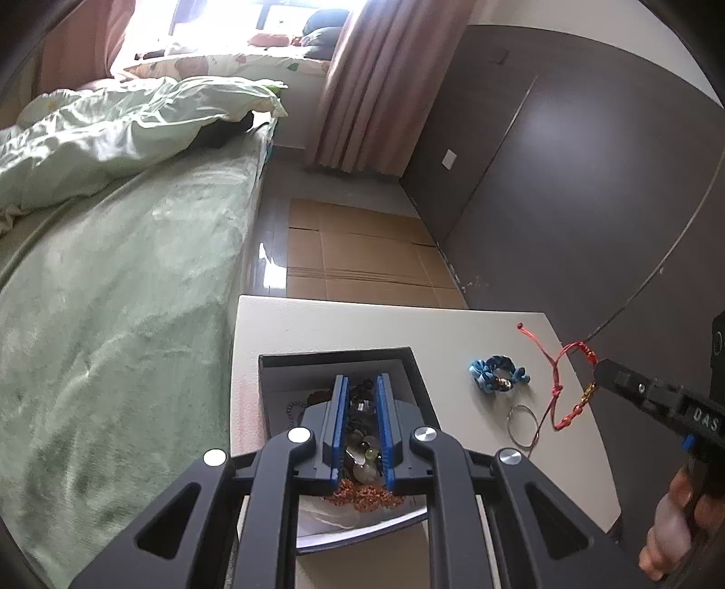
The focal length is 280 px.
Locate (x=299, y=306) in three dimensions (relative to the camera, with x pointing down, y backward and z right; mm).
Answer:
(-4, -267, -62)

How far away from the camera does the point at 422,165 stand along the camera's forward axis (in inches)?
55.49

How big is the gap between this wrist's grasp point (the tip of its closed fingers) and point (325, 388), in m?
0.08

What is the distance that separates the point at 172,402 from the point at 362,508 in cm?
16.1

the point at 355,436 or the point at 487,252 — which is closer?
the point at 355,436

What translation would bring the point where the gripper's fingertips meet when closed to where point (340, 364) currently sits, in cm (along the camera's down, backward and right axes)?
(0.1, -5.5, -1.5)

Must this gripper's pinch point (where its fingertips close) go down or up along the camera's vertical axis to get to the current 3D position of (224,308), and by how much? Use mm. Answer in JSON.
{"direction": "up", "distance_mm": 36}

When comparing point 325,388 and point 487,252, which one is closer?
point 325,388

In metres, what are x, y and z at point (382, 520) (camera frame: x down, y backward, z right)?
(0.146, -0.153, 0.013)

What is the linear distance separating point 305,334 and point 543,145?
3.200 ft

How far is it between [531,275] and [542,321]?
490mm

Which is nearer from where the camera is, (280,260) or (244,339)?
(244,339)

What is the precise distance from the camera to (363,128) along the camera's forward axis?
1263mm

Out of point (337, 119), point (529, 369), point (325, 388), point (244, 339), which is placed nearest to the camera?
point (325, 388)

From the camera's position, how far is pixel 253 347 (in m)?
0.22

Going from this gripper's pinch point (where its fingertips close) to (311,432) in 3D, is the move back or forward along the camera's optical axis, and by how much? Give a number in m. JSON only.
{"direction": "back", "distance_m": 0.057}

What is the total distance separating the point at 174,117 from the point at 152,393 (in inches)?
21.75

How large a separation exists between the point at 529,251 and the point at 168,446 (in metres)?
0.99

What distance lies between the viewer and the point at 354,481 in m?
0.16

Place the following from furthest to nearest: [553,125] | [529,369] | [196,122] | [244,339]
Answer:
[553,125] > [196,122] > [529,369] > [244,339]

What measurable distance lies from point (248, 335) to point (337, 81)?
141.7 cm

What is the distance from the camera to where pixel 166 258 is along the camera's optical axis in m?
0.25

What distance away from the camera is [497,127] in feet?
2.79

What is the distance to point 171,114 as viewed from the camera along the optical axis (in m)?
0.37

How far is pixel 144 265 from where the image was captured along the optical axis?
23.5 cm

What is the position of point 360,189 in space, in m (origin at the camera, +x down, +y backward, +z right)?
(-0.684, -1.468, -0.011)

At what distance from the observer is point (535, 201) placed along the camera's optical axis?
2.436 feet
